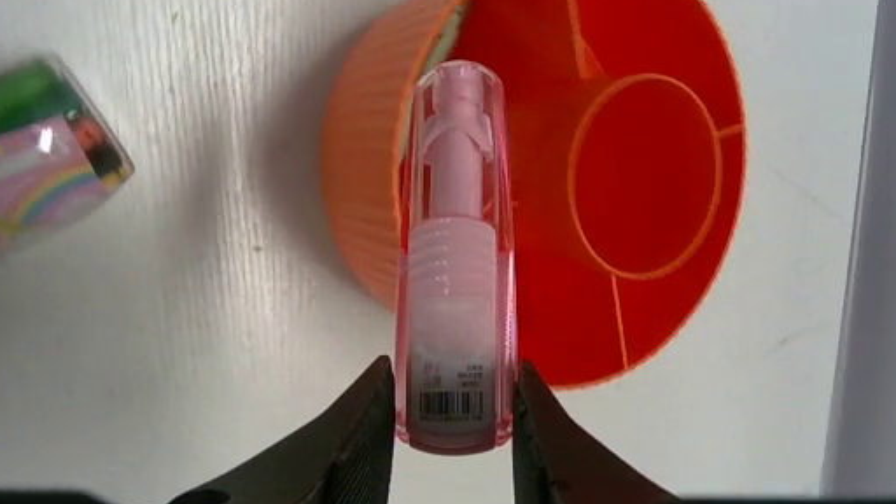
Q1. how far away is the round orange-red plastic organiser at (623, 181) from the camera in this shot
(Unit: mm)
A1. 253

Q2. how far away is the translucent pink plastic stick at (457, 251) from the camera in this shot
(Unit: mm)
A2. 140

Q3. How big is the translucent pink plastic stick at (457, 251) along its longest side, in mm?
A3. 85

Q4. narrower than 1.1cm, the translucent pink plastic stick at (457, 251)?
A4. No

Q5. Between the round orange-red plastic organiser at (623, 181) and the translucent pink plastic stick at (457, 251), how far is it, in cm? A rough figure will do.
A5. 13

